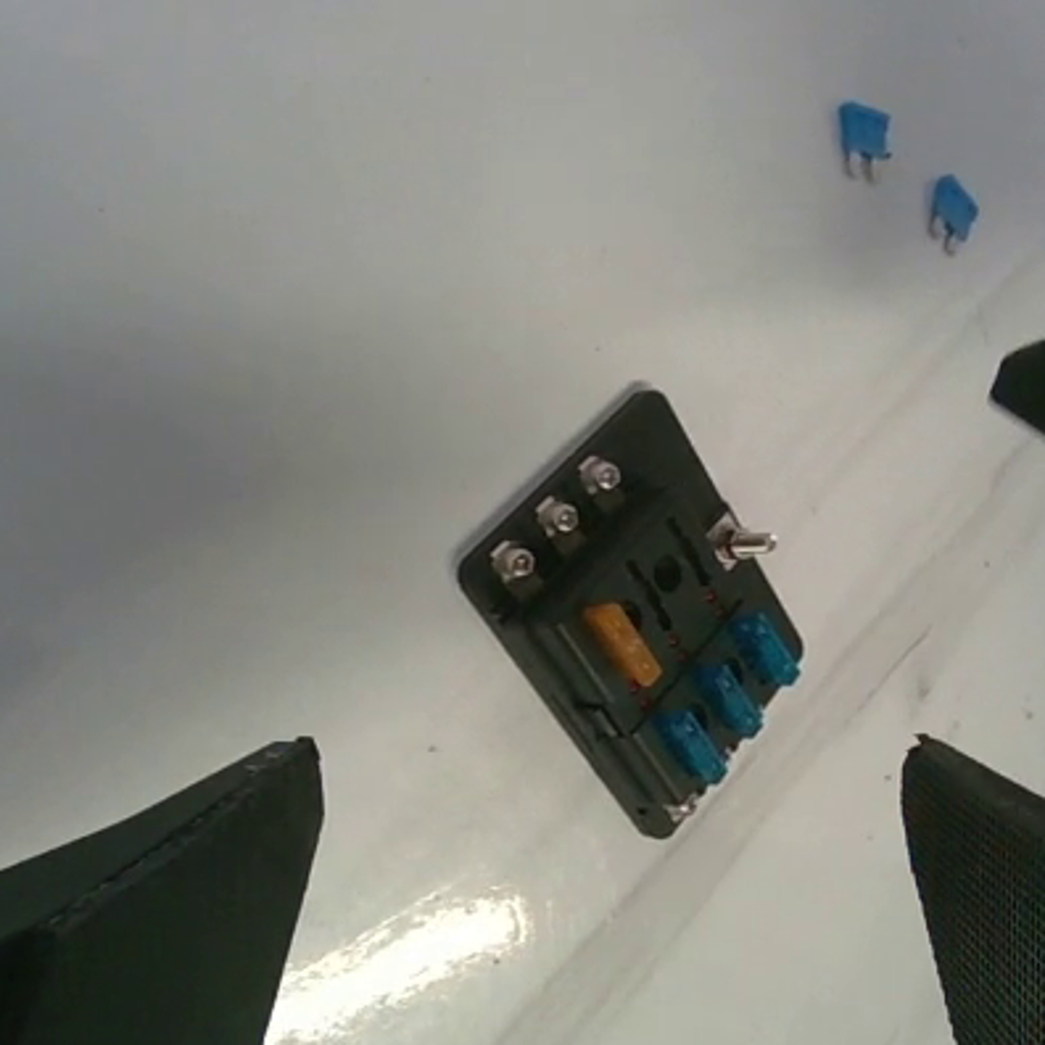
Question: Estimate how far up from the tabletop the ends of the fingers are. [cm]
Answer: 6.9 centimeters.

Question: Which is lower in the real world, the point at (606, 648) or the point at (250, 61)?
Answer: The point at (250, 61).

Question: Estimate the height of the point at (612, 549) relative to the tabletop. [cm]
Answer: 1.8 centimeters.

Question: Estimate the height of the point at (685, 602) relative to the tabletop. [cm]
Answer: 1.9 centimeters.

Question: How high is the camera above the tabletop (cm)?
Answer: 18.8 centimeters.

